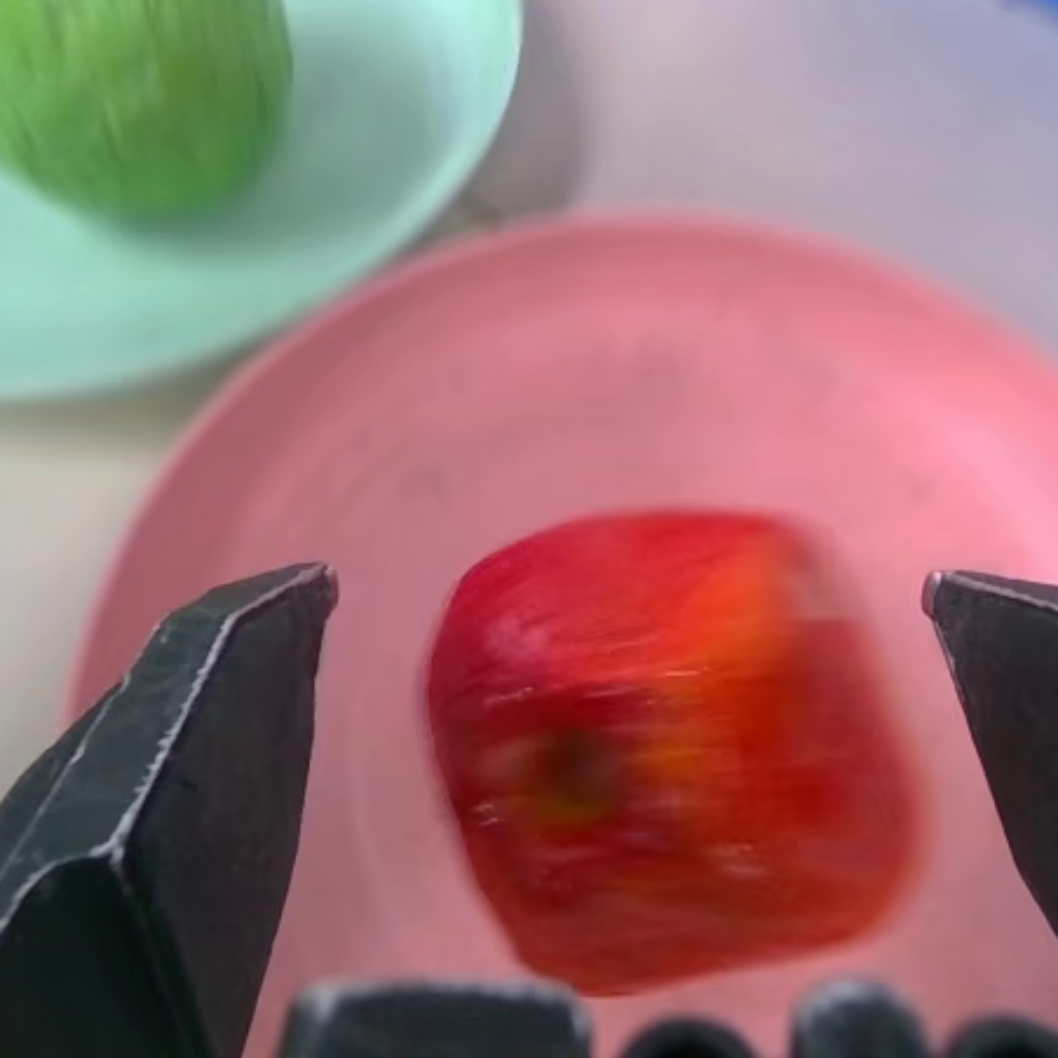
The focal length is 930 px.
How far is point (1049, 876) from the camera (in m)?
0.081
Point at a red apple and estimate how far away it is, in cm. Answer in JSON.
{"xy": [669, 740], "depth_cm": 9.7}
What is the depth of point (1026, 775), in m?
0.085
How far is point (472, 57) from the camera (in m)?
0.214
